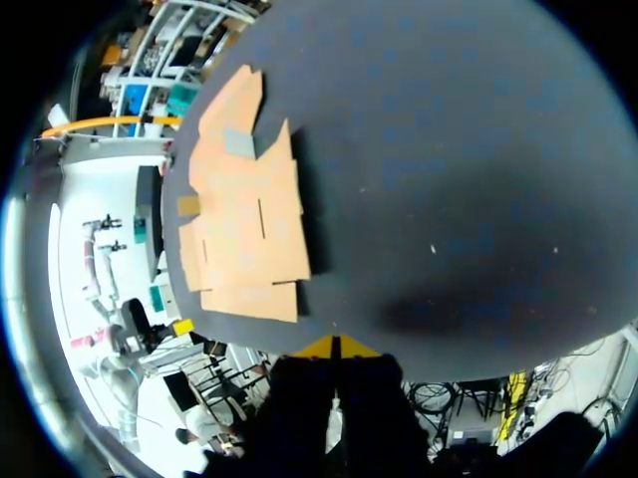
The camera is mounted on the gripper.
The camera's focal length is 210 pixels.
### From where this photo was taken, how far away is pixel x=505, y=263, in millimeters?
94 millimetres

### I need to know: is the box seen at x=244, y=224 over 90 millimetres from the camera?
yes

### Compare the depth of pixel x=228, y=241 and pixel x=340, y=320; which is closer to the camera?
pixel x=340, y=320

